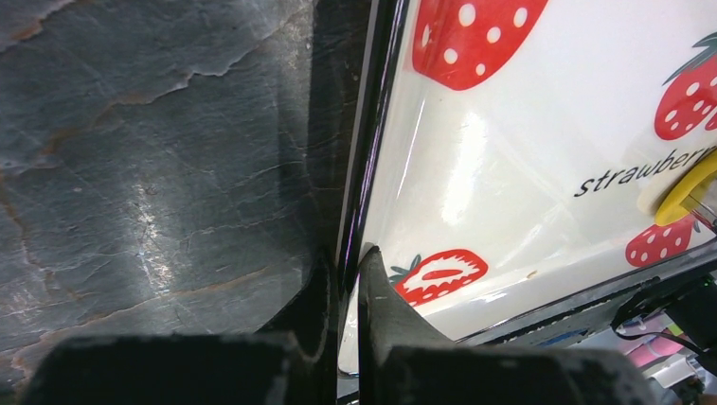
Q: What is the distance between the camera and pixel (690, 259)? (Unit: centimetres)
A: about 40.5 cm
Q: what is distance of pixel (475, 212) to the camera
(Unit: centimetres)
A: about 17.0 cm
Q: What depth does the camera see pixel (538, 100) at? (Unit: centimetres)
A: about 13.5 cm
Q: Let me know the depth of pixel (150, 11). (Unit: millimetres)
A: about 72 mm
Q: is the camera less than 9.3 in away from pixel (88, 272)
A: yep
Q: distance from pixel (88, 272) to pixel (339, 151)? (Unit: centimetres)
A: about 7.6 cm
